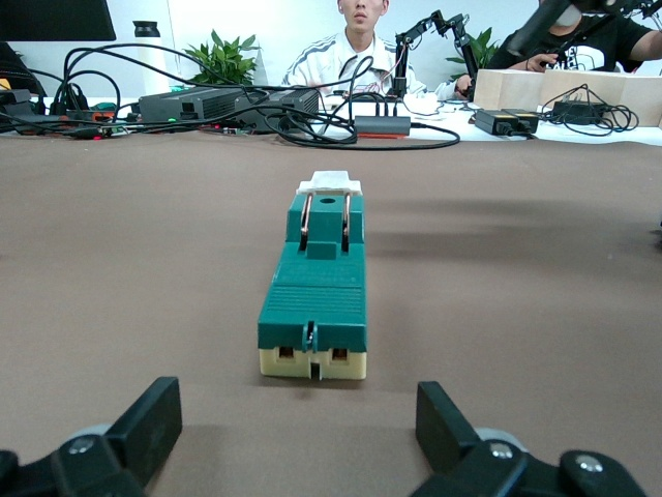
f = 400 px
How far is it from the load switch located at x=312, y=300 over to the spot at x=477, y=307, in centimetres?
9.8 cm
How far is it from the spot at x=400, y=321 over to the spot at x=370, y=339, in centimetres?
2.2 cm
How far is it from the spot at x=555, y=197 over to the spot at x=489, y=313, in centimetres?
22.8 cm
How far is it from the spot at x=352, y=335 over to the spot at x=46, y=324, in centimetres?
16.0 cm
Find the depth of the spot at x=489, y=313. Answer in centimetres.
21.0 cm
